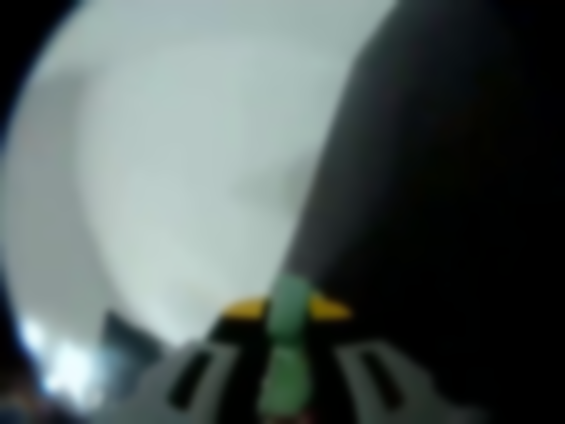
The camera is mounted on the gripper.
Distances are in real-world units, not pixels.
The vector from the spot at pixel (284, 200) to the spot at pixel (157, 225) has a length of 62 cm.
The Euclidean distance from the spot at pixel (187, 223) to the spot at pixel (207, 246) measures 14 cm.
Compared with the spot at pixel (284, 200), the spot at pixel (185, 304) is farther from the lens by 41 cm.
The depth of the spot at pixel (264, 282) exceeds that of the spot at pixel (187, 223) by 12 cm.
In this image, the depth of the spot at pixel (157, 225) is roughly 74 cm.
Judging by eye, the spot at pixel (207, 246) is 77 cm from the camera.
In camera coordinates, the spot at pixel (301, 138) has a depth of 53 cm.
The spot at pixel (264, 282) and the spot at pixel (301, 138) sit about 65 cm from each other.
